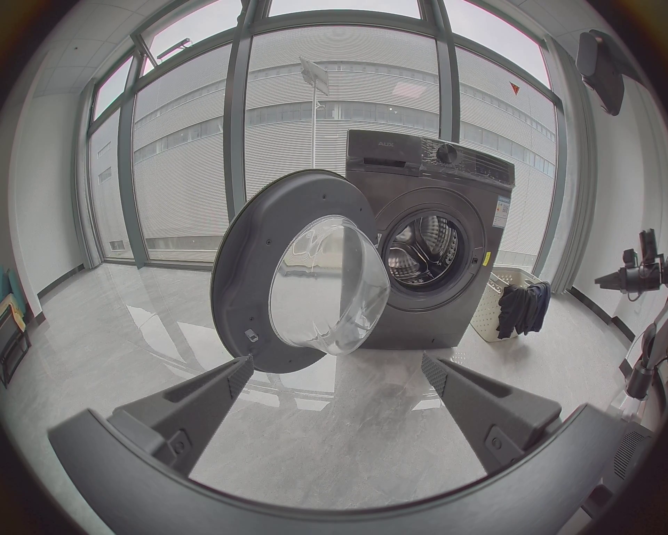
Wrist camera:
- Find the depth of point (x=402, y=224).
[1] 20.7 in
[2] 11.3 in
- [1] 20.7 in
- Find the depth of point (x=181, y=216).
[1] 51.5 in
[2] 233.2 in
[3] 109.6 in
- [1] 51.5 in
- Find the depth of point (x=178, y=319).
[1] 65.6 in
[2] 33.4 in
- [2] 33.4 in
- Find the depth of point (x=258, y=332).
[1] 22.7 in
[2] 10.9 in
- [2] 10.9 in
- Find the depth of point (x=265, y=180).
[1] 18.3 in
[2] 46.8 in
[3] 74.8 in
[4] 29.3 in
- [2] 46.8 in
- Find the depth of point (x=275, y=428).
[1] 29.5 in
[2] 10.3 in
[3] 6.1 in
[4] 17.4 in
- [4] 17.4 in
